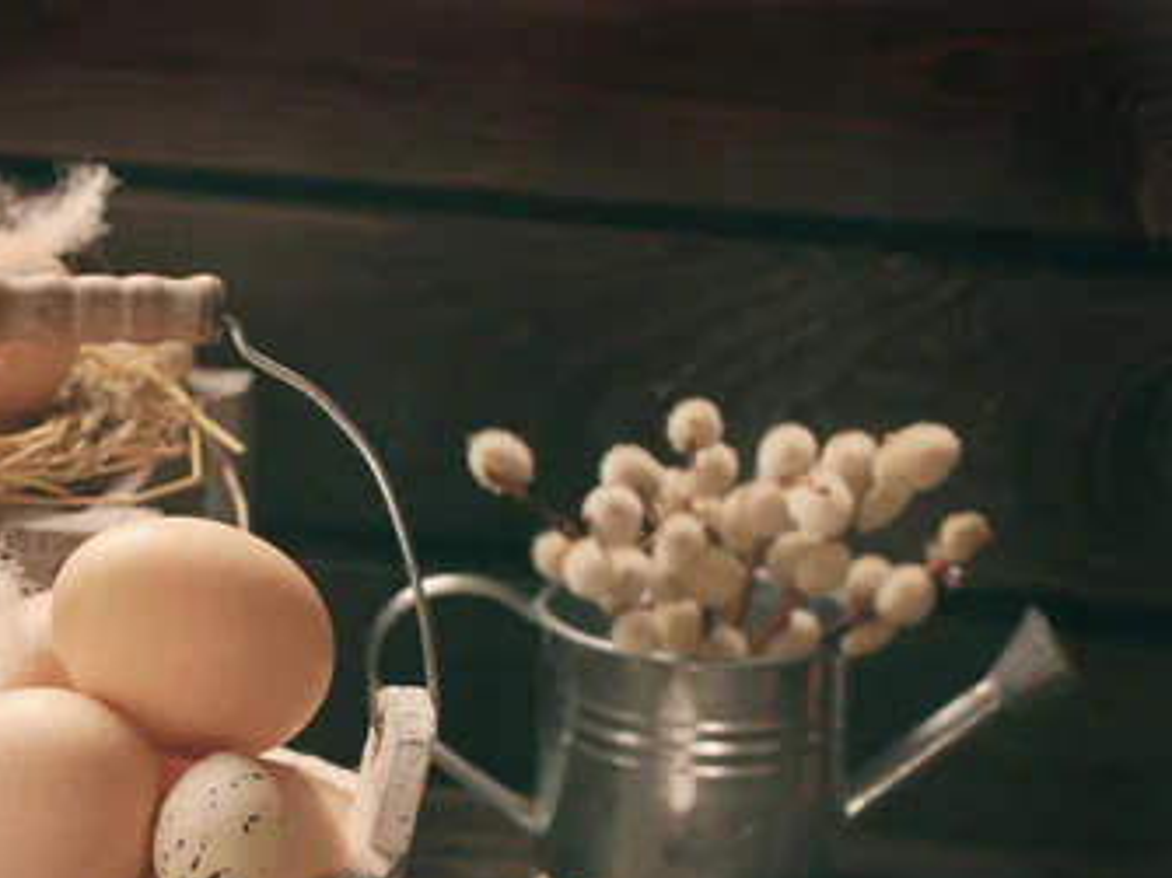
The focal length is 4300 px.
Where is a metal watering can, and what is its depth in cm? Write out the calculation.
Position in the image: (704, 764)
Opposite edges: (369, 680), (1061, 687)
Apparent span = sqrt((1061 - 369)^2 + (687 - 680)^2) = 692 px
Actual span ≈ 16.9 cm
Distance = focal length * actual span / apparent span = 4300 * 16.9 / 692 = 105.0 cm
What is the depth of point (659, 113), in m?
1.13
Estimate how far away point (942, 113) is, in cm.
111.2
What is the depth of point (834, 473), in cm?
102.2
